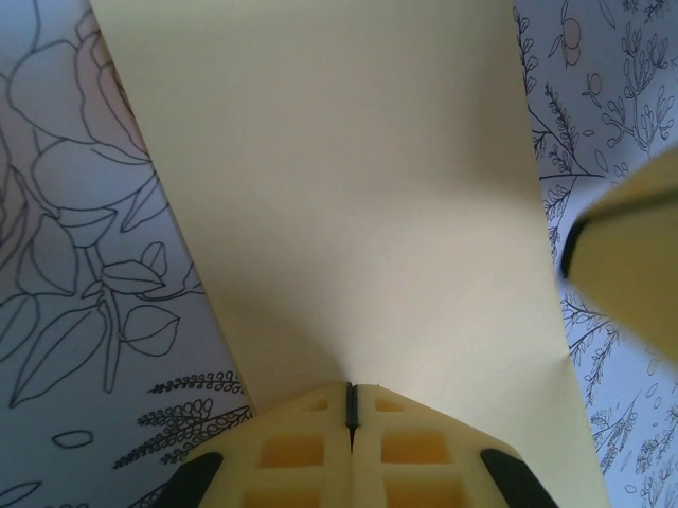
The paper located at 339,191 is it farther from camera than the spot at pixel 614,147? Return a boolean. false
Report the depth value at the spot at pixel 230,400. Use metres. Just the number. 0.081
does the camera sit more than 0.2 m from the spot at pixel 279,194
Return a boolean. false
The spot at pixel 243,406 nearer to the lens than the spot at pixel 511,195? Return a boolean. true
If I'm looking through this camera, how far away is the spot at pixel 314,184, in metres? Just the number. 0.085
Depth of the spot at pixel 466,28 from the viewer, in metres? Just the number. 0.102
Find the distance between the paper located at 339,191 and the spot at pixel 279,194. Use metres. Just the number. 0.014
